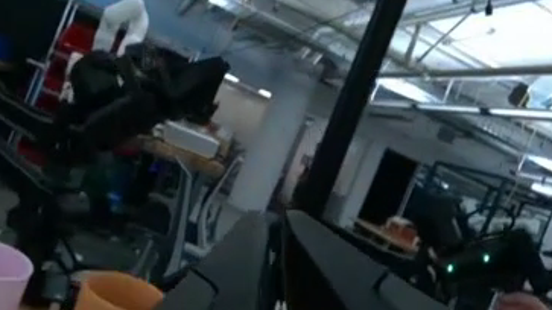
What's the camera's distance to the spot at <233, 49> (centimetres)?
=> 462.0 cm
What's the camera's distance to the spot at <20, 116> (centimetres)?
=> 69.0 cm
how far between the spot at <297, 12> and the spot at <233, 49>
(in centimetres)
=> 67.7 cm
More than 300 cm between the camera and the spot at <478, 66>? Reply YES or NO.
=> YES
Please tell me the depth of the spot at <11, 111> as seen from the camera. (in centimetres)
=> 69.8 cm
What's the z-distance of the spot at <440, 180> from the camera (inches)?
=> 184.5 in
